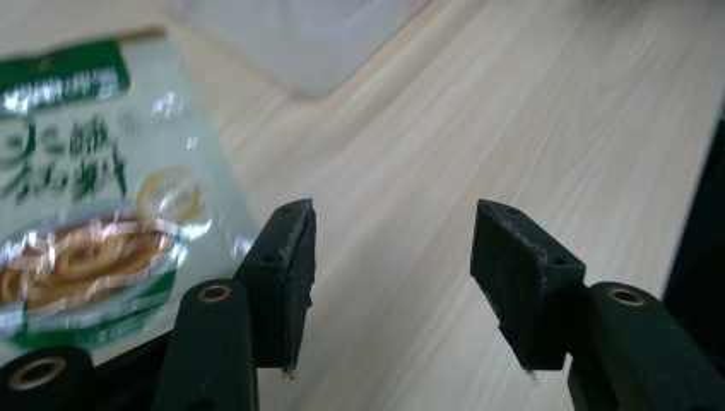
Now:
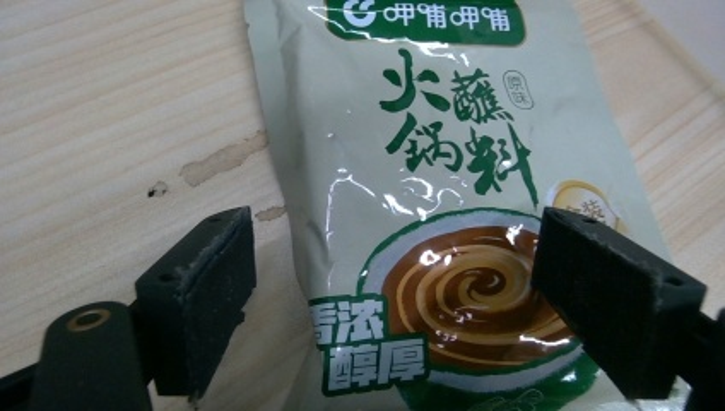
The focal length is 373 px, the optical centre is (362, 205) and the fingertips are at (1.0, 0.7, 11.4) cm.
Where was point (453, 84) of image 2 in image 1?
[72, 132]
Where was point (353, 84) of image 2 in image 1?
out of view
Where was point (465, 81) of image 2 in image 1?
[82, 127]
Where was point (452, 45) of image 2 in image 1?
[72, 105]
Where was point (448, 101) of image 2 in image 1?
[65, 145]
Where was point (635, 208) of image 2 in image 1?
[217, 176]
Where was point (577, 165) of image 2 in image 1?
[170, 159]
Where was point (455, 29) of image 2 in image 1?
[70, 92]
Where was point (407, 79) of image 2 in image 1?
[30, 139]
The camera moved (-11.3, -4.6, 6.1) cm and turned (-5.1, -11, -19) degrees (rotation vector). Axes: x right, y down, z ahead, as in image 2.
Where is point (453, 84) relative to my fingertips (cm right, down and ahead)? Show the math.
Match in image 1: (72, 132)
Lens distortion: small
Corrected for the turn = (72, 132) rotated by (5.1, 11, 19) degrees = (205, 35)
Shift in x = 205 - 453 = -248 px
Pixels from centre = 205 - 362 = -157 px
Depth = (focal length * move right - pixels from centre * move ahead) / shift = (373 * (-11.3) - (-157) * 6.1) / (-248) = (-4214.9 - (-957.7)) / (-248) = -3257.2 / (-248) = 13.1 cm
Right of the camera = (x - centre x) * depth / focal length = (453 - 362) * 13.1 / 373 = 3.2 cm
Down from the camera = (y - centre y) * depth / focal length = (84 - 205) * 13.1 / 373 = -4.2 cm
From the fingertips = (right, down, depth) - fingertips = (3.2, -4.2, 13.1) - (1.0, 0.7, 11.4) = (2.2, -4.9, 1.7) cm
Is that point where the fingertips would close? no
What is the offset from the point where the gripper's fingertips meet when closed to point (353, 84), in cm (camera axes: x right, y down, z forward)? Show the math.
Match in image 1: out of view, so can't triangulate
Estimated depth ≈ 12.0 cm
Right of the camera = (x - centre x) * depth / focal length = (353 - 362) * 12.0 / 373 = -0.3 cm
Down from the camera = (y - centre y) * depth / focal length = (84 - 205) * 12.0 / 373 = -3.9 cm
From the fingertips = (right, down, depth) - fingertips = (-0.3, -3.9, 12.0) - (1.0, 0.7, 11.4) = (-1.3, -4.6, 0.6) cm
Is that point where the fingertips would close? no
